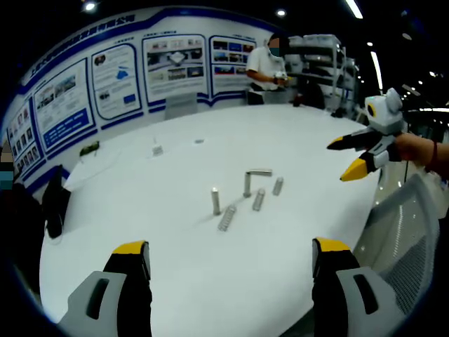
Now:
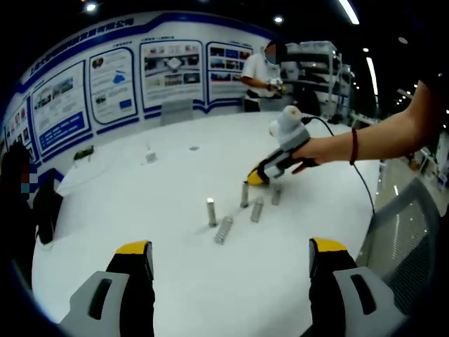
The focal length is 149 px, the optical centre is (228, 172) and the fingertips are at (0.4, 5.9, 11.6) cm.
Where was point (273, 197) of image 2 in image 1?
[275, 188]
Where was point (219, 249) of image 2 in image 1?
[222, 237]
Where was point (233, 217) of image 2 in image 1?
[236, 206]
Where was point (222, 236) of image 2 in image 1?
[226, 224]
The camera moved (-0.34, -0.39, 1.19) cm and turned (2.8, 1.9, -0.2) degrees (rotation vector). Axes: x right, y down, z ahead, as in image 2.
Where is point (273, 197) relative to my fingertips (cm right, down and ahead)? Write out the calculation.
Match in image 1: (275, 188)
Lens distortion: small
With the camera's turn undone = (275, 188) rotated by (-2.8, -1.9, 0.2) degrees = (270, 195)
Parallax in x = 270 - 273 = -3 px, too small to triangulate
Depth by eye ≈ 30.9 cm
Right of the camera ≈ 9.9 cm
Down from the camera ≈ 5.5 cm
From the fingertips = (right, down, depth) - fingertips = (9.9, 5.5, 30.9) - (0.4, 5.9, 11.6) = (9.5, -0.4, 19.3) cm
Between the fingers? no
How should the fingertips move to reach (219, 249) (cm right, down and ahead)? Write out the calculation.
Match in image 1: (222, 237)
Lens distortion: small
With the camera's turn undone = (222, 237) rotated by (-2.8, -1.9, 0.2) degrees = (217, 246)
Parallax in y = 246 - 249 = -3 px, too small to triangulate
Depth by eye ≈ 21.4 cm
Right of the camera ≈ -1.4 cm
Down from the camera ≈ 12.3 cm
From the fingertips = (right, down, depth) - fingertips = (-1.4, 12.3, 21.4) - (0.4, 5.9, 11.6) = (-1.8, 6.4, 9.8) cm
Between the fingers? no
